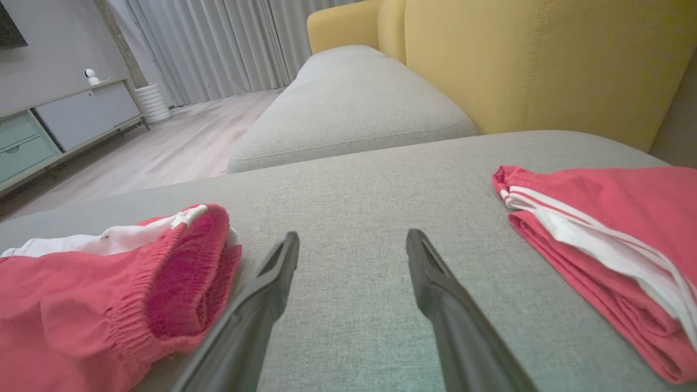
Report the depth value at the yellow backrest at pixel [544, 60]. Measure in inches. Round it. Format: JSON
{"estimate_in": 17}
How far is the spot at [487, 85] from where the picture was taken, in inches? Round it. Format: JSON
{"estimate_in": 21}
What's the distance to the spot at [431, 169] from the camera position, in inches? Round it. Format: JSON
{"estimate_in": 12}
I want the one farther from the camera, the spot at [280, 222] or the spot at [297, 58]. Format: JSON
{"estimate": "spot at [297, 58]"}
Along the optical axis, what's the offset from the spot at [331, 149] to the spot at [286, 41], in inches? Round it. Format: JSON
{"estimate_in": 100}
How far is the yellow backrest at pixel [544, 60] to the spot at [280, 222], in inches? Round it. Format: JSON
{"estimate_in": 19}
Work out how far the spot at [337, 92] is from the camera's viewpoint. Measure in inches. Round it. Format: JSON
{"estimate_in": 30}
